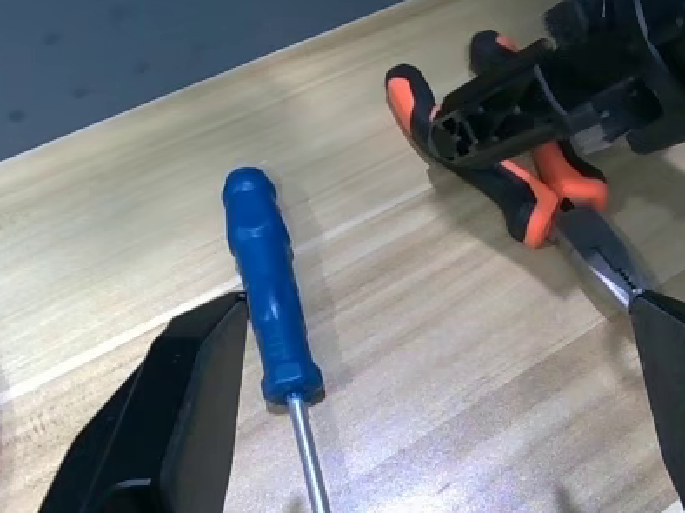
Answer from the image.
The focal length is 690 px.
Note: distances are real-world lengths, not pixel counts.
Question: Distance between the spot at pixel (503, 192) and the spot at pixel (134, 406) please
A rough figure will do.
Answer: approximately 19cm

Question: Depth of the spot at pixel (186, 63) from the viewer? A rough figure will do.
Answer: approximately 29cm

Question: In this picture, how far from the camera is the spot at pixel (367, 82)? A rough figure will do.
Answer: approximately 30cm

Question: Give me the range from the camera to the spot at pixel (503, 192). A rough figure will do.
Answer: approximately 25cm

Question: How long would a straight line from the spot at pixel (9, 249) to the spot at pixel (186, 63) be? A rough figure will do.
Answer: approximately 10cm

